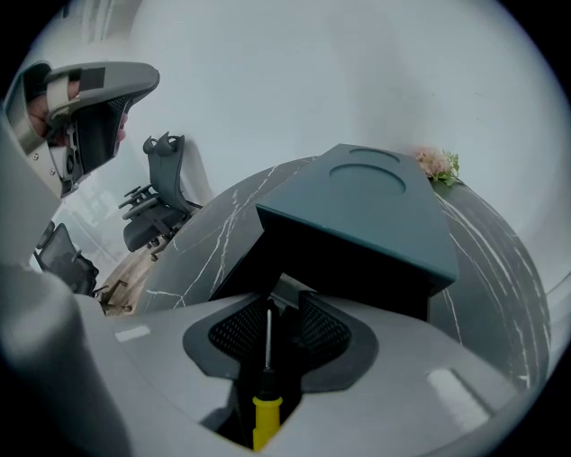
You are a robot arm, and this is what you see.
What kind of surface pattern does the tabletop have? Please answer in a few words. Dark grey with white marble-like veins
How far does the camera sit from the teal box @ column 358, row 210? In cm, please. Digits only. 8.7
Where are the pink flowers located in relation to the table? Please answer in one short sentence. The pink flowers are on the table, near its far edge.
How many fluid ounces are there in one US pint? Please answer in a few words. 16 fluid ounces
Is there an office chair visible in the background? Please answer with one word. Yes
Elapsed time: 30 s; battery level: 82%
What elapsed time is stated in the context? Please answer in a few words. 30 s
